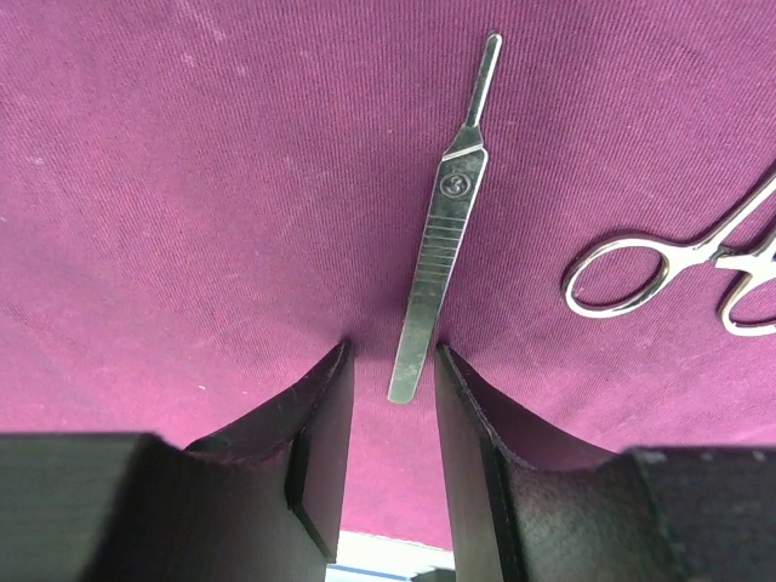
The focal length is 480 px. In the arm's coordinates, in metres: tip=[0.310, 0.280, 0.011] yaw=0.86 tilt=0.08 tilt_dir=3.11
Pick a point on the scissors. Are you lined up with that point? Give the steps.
Scissors: pixel (755, 263)
Spot straight below the gripper: (393, 355)
Offset right in the picture ~ 0.084 m
Offset up in the picture ~ 0.048 m
Picture right, in the arm's axes = (cos(yaw), sin(yaw)) = (cos(0.86), sin(0.86)) = (0.652, 0.758)
Picture up, in the arm's axes = (-sin(yaw), cos(yaw)) = (-0.758, 0.652)
Move = offset right * picture right + offset up * picture up = 0.084 * (0.652, 0.758) + 0.048 * (-0.758, 0.652) = (0.018, 0.095) m
Goal = tip + move = (0.310, 0.280) + (0.018, 0.095) = (0.328, 0.375) m
Length of the move = sqrt(0.018**2 + 0.095**2) = 0.097 m
Lined up (within 0.02 m)? 0.097 >= 0.02, so no
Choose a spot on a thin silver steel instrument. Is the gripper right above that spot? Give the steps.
Thin silver steel instrument: pixel (464, 160)
Spot straight below the gripper: (393, 355)
Offset right in the picture ~ 0.015 m
Offset up in the picture ~ 0.071 m
Picture right, in the arm's axes = (cos(yaw), sin(yaw)) = (cos(0.86), sin(0.86)) = (0.652, 0.758)
Picture up, in the arm's axes = (-sin(yaw), cos(yaw)) = (-0.758, 0.652)
Move = offset right * picture right + offset up * picture up = 0.015 * (0.652, 0.758) + 0.071 * (-0.758, 0.652) = (-0.044, 0.058) m
Goal = tip + move = (0.310, 0.280) + (-0.044, 0.058) = (0.266, 0.338) m
Length of the move = sqrt((-0.044)**2 + 0.058**2) = 0.073 m
Lined up (within 0.02 m)? 0.073 >= 0.02, so no
